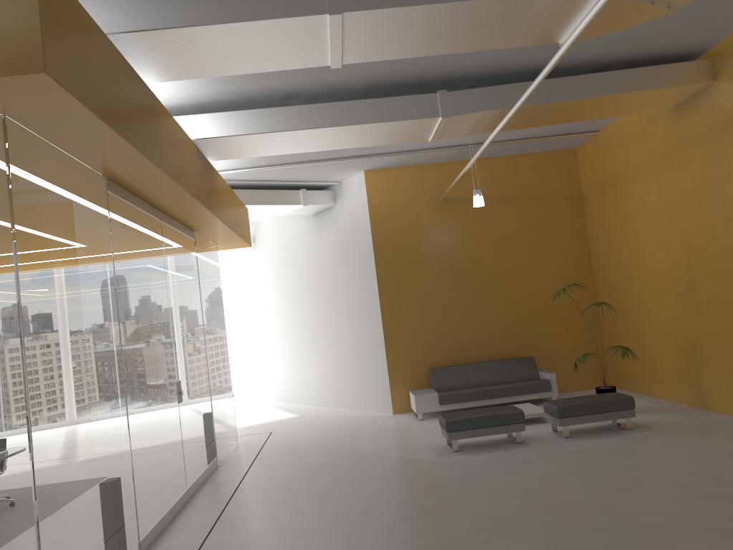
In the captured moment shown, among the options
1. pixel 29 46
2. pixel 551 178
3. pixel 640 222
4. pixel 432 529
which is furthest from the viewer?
pixel 551 178

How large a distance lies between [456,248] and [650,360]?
12.4ft

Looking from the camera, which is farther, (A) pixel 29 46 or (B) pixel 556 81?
(B) pixel 556 81

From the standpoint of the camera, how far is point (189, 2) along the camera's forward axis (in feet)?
15.8

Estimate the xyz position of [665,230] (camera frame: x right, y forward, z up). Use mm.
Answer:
(4304, 9152, 635)

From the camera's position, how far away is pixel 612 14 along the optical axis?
17.9 feet

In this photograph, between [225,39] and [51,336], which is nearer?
[51,336]

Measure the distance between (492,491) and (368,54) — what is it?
422 cm

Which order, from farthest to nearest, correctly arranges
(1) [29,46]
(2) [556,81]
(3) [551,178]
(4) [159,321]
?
(3) [551,178], (2) [556,81], (4) [159,321], (1) [29,46]

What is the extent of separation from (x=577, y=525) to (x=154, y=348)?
4287 mm

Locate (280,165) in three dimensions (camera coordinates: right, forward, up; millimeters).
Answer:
(-1440, 10639, 1829)

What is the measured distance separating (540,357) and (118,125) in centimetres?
909

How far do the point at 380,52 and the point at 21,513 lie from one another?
444 cm

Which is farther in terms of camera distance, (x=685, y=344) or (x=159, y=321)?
(x=685, y=344)

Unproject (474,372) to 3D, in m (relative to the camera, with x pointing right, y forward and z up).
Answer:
(1.91, 11.22, -1.71)

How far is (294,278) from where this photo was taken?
14517 mm

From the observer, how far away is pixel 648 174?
9.45 meters

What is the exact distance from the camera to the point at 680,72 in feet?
25.0

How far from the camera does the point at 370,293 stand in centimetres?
1190

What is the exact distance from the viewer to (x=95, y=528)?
456 centimetres

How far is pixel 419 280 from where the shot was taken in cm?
1172

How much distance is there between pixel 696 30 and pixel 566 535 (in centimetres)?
562

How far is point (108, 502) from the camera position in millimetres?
4830
